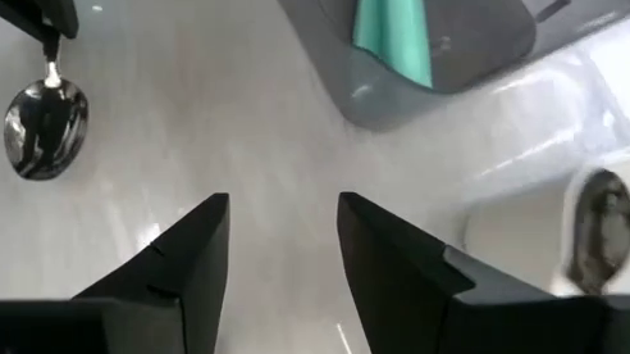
Ignoring sideways offset, the shiny spoon bowl at (46,114) is ahead of the fingertips along the gripper's axis by 10.5cm.
In the end effector's own frame, reaching the teal handle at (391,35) takes a move of 5.8cm to the right, 3.4cm up and 12.1cm forward.
For alignment with the shiny spoon bowl at (46,114), the direction of travel is left.
